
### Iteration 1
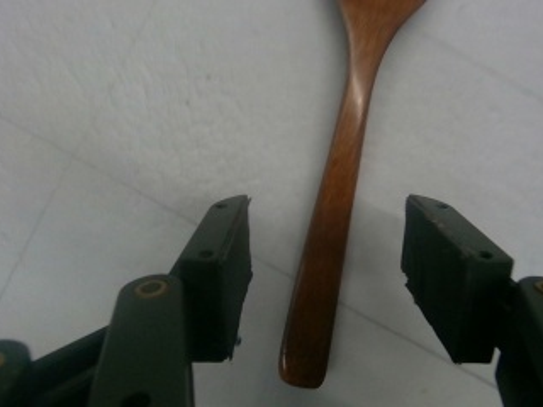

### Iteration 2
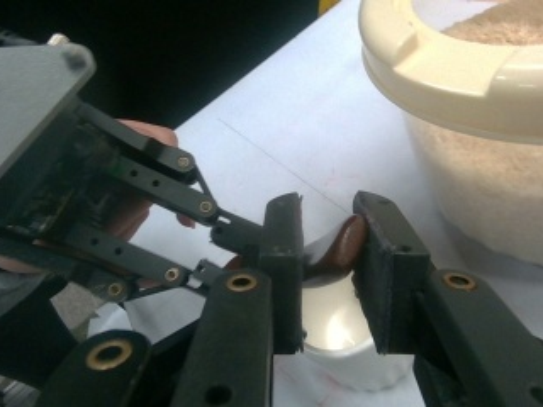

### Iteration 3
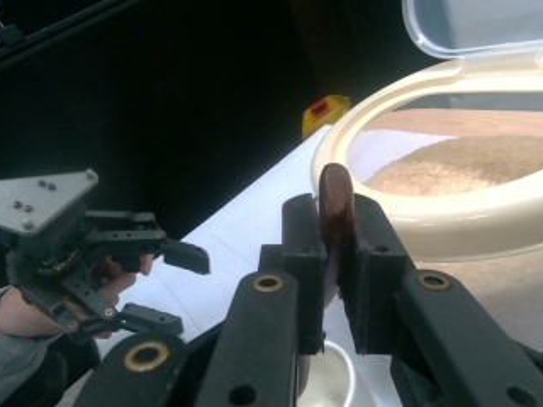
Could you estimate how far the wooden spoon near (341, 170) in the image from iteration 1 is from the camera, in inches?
4.6 in

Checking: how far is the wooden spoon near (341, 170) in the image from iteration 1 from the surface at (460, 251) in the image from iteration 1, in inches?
2.1 in

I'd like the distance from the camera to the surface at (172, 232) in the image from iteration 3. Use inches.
52.5 in

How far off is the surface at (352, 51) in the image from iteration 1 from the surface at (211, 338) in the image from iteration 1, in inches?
3.8 in

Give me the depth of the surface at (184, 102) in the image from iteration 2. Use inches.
49.2 in

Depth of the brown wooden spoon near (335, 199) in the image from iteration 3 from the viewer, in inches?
3.5 in

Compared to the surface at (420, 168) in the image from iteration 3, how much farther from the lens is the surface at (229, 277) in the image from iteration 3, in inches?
6.1 in

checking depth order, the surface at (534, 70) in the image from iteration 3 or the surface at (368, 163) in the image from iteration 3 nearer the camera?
the surface at (534, 70) in the image from iteration 3

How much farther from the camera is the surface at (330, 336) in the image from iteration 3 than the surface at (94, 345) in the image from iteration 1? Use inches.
10.2 in

